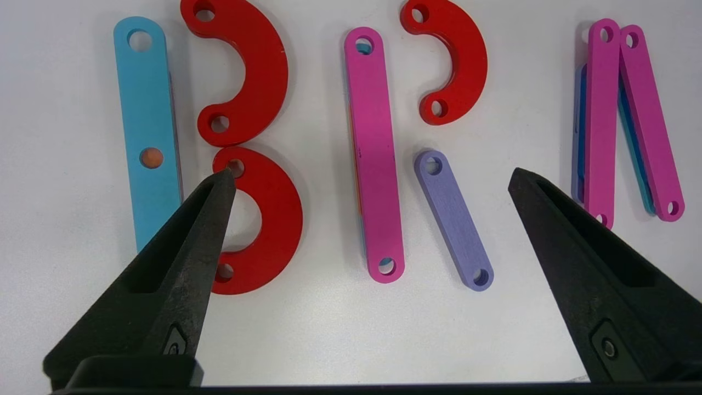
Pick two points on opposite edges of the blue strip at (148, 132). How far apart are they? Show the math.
Real size ≈ 2.1 cm
Endpoints: (124, 135), (174, 130)
Apparent size = √((174 − 124)² + (135 − 130)²) = 50 px
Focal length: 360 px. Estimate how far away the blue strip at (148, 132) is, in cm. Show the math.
Depth = focal length × real size ÷ apparent size = 360 × 2.1 ÷ 50 = 15.1 cm
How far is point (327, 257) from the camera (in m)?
0.19
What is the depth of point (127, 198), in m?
0.17
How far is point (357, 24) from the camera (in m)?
0.19
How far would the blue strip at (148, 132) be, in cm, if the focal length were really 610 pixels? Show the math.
Depth = focal length × real size ÷ apparent size = 610 × 2.1 ÷ 50 = 25.6 cm
